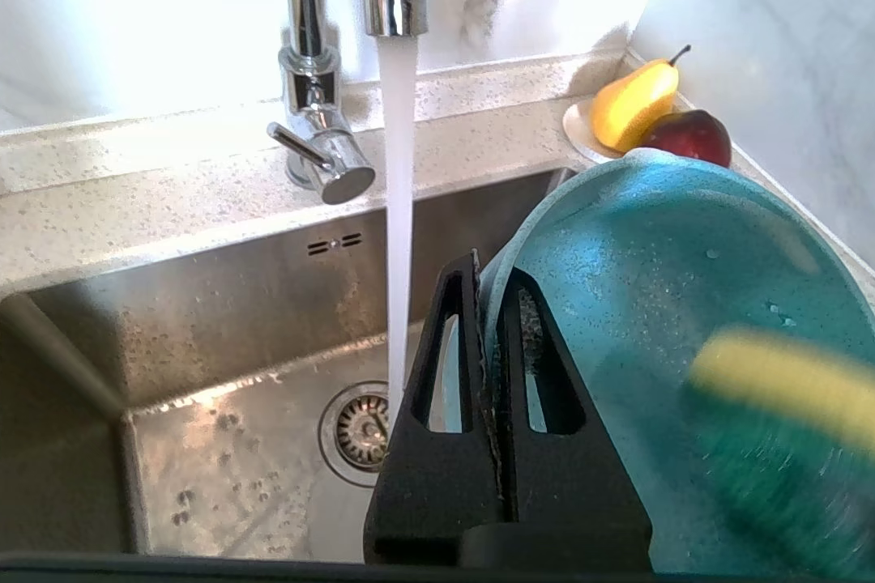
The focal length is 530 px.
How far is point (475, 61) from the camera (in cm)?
52.1
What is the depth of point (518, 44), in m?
0.530
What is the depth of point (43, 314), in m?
0.397
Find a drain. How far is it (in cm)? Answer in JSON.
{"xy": [352, 426], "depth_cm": 58.9}
